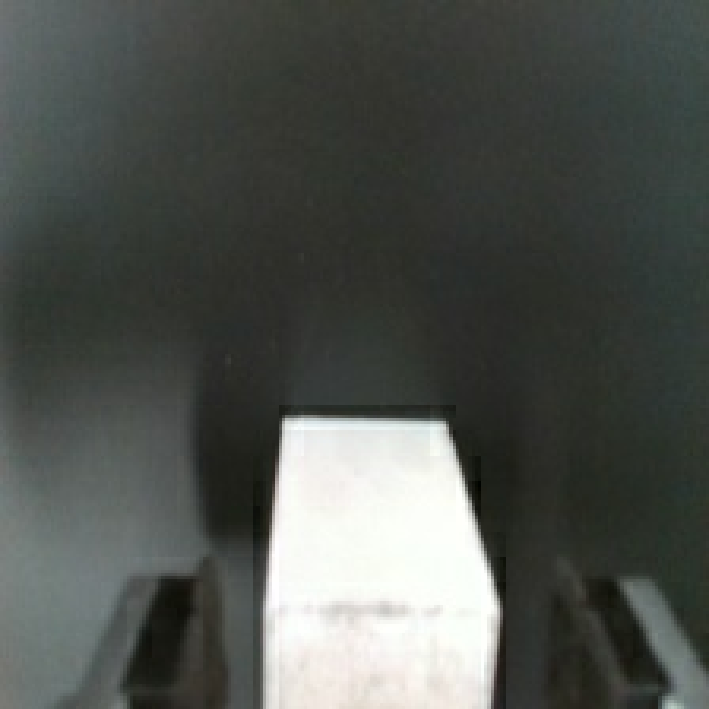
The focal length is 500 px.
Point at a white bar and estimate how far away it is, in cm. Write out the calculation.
Location: (381, 593)
Edges: (270, 563), (485, 563)
Apparent size = 485 − 270 = 215 px
True size ≈ 3.1 cm
Distance from the camera = focal length × true size ÷ apparent size = 500 × 3.1 ÷ 215 = 7.2 cm
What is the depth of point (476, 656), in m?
0.070
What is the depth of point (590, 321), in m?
0.093
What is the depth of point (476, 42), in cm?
8.1
